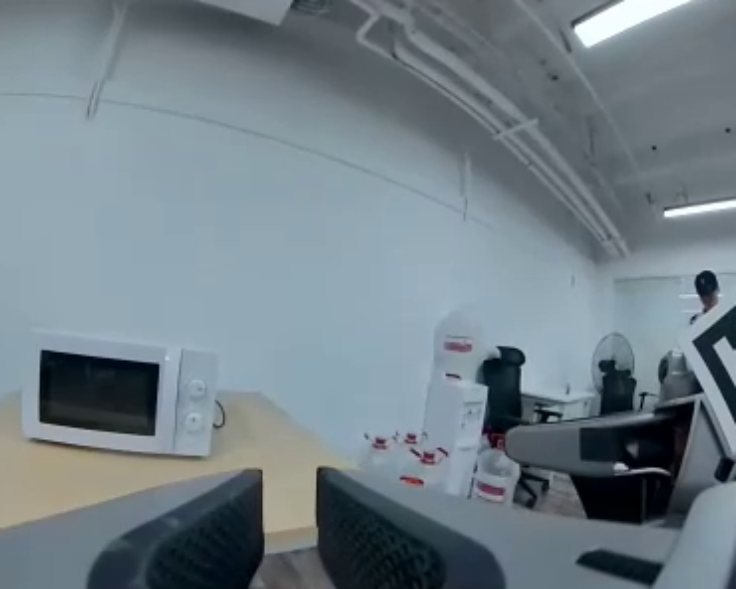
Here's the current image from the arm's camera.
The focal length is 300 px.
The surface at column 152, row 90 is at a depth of 4.2 feet.
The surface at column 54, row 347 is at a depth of 1.4 feet.
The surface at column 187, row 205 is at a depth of 4.5 feet.
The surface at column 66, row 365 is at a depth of 1.4 feet.
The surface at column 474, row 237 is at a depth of 9.0 feet.
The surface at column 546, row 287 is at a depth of 11.8 feet.
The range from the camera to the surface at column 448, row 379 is 7.2 feet.
